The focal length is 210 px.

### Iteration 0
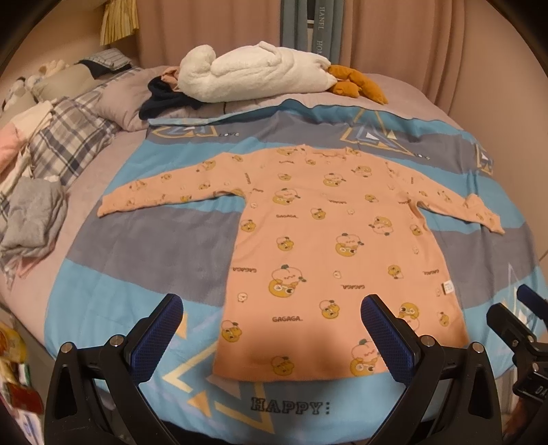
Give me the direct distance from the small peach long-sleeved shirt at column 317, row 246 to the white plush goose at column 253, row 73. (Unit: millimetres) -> 504
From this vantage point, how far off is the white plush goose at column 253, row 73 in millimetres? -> 457
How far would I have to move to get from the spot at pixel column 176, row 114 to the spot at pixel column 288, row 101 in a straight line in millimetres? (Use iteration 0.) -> 355

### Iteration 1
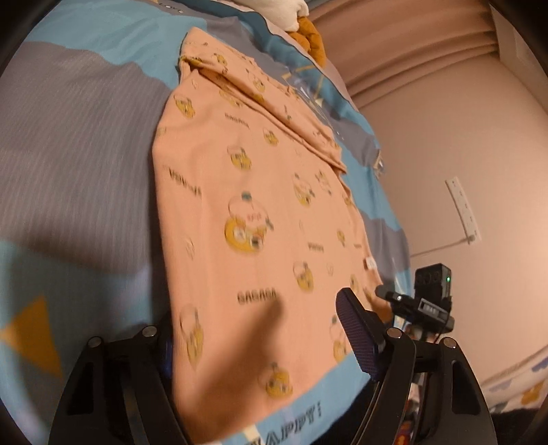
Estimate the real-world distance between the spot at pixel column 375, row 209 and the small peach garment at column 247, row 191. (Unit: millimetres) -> 454
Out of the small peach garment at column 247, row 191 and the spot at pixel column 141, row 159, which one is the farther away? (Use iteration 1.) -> small peach garment at column 247, row 191
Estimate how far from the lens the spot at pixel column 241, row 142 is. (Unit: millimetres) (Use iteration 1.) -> 172
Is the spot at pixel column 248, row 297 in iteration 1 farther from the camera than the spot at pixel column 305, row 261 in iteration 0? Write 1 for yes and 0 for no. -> 0
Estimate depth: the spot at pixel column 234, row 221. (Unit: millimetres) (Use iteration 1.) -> 136
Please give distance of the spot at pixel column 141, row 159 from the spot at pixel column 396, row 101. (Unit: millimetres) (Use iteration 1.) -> 1613
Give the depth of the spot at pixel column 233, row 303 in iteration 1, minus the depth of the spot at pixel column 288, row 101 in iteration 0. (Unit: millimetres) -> -387
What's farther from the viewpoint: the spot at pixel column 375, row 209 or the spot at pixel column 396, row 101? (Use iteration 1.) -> spot at pixel column 396, row 101
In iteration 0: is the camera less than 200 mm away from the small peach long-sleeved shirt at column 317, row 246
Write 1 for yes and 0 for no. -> 0
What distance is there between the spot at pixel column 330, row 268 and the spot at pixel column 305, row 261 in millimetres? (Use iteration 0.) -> 36
